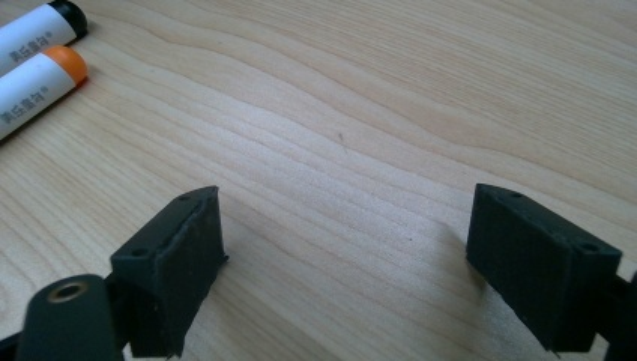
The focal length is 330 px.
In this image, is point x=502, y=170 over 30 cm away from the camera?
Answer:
No.
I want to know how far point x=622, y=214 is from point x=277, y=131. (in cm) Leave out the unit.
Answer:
12.2
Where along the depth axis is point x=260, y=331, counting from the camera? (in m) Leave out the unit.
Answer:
0.091
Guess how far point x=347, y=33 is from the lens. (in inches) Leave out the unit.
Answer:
6.0
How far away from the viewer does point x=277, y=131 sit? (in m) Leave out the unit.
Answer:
0.125
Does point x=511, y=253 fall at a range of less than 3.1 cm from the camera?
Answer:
No.
